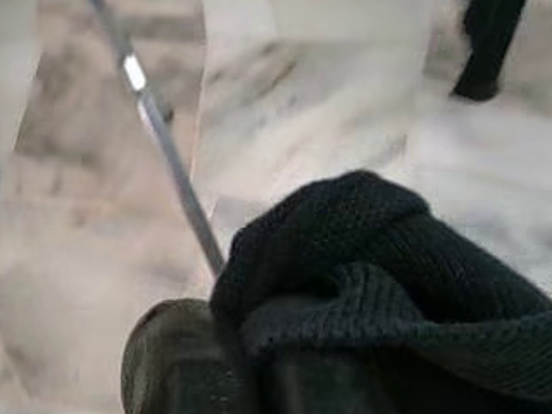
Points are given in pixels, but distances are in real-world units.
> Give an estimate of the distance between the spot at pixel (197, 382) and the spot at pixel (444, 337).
roughly 0.027 m
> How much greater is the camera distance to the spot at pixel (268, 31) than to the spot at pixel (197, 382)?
Just about 1.068 m.
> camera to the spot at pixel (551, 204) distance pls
It's about 0.904 m away.
